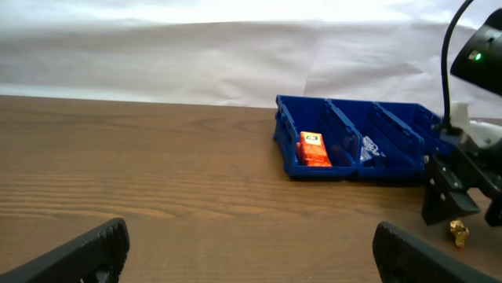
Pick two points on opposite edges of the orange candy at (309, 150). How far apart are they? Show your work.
True size ≈ 4.5 cm
Edge pixels: (299, 154), (325, 145)
Size in the image = √((325 - 299)² + (154 - 145)²) = 28 px
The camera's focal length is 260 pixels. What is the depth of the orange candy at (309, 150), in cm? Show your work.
Depth = focal length · true size / size in the image = 260 · 4.5 / 28 = 41.8 cm
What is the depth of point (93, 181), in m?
0.358
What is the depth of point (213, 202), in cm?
34.3
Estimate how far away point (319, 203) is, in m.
0.361
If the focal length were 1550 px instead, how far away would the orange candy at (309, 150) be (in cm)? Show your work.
Depth = focal length · true size / size in the image = 1550 · 4.5 / 28 = 249.1 cm
